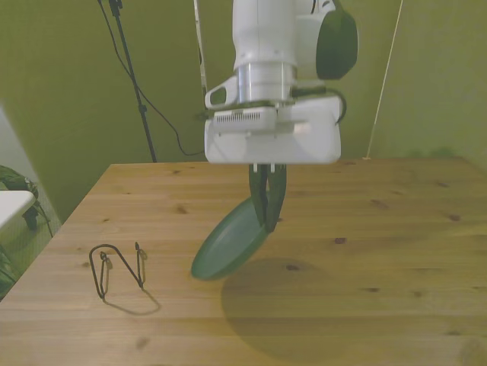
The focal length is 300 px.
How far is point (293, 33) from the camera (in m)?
0.38
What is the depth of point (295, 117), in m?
0.37
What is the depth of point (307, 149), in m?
0.36
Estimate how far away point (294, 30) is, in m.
0.38
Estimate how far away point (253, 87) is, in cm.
36.8
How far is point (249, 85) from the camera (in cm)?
37.0
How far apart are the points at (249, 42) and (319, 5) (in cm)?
23.2
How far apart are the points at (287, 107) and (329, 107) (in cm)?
5.3
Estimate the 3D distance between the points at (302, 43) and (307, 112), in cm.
13.5
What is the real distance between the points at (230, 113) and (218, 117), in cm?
2.7
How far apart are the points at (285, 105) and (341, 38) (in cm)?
13.8
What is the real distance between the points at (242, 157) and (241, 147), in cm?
1.4
